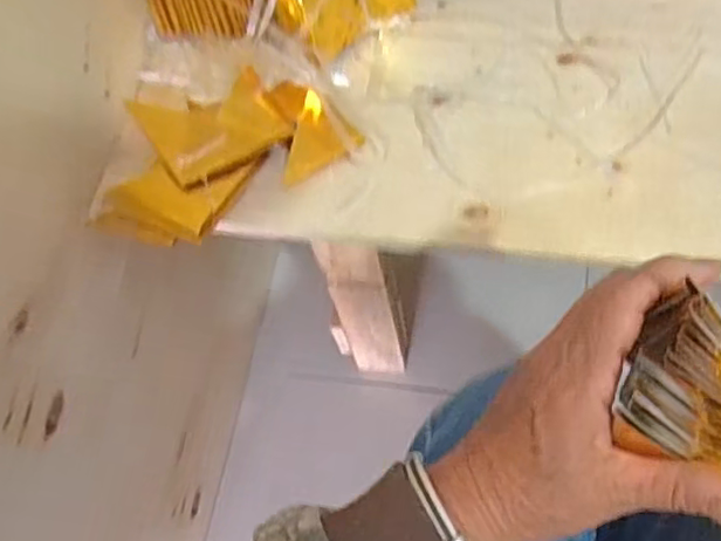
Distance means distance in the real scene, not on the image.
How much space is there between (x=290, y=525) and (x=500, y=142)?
341mm

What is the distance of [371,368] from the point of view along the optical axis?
882mm

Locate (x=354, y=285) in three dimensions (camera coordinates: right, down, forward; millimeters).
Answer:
(-3, 16, 710)

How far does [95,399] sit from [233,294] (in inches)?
9.55

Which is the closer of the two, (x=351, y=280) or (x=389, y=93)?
(x=389, y=93)

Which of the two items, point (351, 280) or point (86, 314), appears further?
point (351, 280)

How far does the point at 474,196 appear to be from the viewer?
0.512 metres

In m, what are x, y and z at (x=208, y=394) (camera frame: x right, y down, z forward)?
(-0.160, 0.137, 0.801)

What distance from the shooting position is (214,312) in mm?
784

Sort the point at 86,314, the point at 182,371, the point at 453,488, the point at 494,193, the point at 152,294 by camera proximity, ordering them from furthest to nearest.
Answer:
the point at 182,371 → the point at 152,294 → the point at 86,314 → the point at 494,193 → the point at 453,488

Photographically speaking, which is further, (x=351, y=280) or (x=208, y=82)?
(x=351, y=280)

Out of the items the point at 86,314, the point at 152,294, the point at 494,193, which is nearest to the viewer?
the point at 494,193

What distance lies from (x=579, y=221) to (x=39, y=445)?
415mm

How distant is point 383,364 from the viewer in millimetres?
876

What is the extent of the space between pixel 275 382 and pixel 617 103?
0.549m

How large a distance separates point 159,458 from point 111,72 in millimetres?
357

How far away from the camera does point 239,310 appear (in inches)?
33.50

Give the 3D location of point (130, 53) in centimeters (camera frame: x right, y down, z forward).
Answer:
(-17.3, -16.6, 60.6)

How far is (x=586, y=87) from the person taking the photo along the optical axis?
1.797 feet

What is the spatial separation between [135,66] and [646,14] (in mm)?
413

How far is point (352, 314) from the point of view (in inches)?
29.92

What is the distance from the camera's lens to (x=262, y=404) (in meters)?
0.893

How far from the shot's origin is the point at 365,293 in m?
0.726
